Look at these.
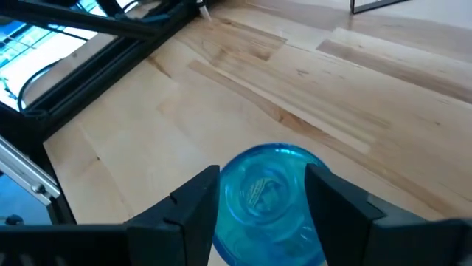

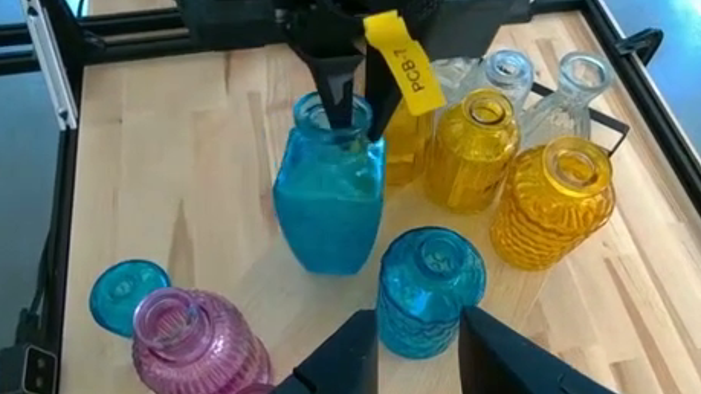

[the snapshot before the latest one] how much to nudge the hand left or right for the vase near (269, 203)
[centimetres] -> right 0.4 centimetres
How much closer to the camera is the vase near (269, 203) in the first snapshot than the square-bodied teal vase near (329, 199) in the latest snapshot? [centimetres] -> 17.1 centimetres
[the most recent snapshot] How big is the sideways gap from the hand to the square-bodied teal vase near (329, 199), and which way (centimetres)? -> left 3.6 centimetres
